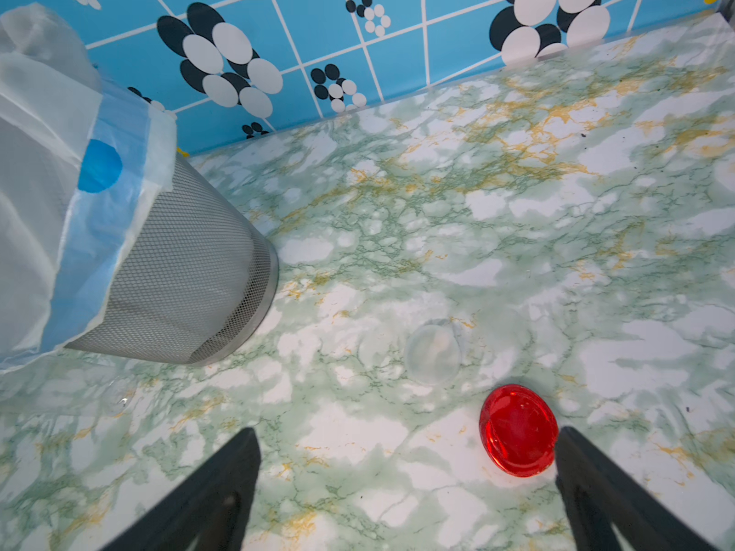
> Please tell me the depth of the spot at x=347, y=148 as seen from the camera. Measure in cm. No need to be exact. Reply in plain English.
The spot at x=347, y=148 appears at a camera distance of 49 cm.
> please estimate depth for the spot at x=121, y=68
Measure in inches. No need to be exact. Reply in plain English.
The camera is separated from the spot at x=121, y=68 by 21 in.
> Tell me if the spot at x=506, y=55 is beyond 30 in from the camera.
No.
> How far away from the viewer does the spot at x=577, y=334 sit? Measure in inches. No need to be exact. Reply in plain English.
The spot at x=577, y=334 is at a depth of 10 in.
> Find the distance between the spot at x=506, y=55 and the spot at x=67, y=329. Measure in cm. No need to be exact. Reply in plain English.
distance from the spot at x=506, y=55 to the spot at x=67, y=329 is roughly 59 cm
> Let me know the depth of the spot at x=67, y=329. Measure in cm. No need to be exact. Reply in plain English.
The camera is separated from the spot at x=67, y=329 by 23 cm.
